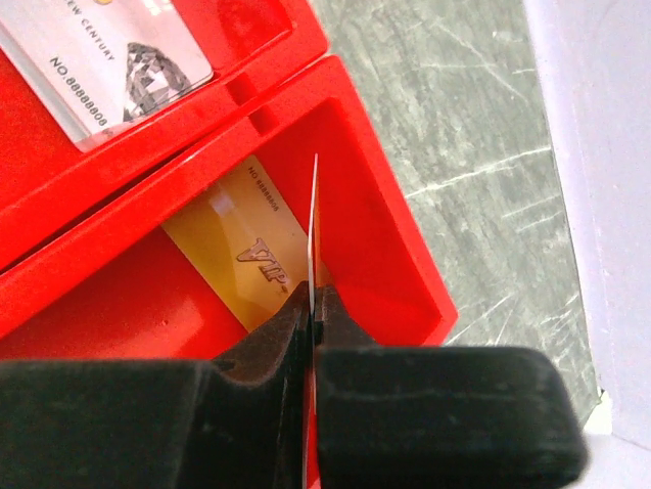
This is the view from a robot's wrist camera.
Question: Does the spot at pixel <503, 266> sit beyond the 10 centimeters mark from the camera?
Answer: yes

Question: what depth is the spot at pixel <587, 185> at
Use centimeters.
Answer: I'd say 36 centimeters.

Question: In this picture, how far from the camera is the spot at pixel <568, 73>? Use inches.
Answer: 13 inches, roughly.

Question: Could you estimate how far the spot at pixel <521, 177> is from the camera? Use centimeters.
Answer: The spot at pixel <521, 177> sits about 33 centimeters away.

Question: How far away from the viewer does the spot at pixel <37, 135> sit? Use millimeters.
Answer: That's 143 millimeters.

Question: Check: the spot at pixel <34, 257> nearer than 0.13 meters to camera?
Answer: yes

